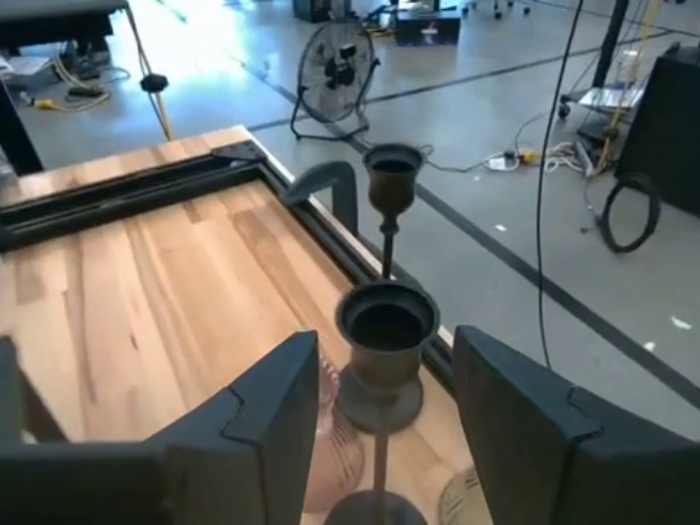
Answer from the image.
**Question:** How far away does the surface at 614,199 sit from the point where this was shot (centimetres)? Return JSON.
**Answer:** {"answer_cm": 205.8}

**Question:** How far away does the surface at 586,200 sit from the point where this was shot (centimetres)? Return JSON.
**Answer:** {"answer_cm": 211.4}

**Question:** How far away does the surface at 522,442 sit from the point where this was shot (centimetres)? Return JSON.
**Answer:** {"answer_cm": 7.4}

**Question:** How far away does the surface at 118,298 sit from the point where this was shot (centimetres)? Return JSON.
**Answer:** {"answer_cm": 45.3}

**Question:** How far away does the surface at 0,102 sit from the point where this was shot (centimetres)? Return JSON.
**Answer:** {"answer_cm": 125.6}

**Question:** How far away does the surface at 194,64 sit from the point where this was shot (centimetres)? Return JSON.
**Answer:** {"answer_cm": 371.8}

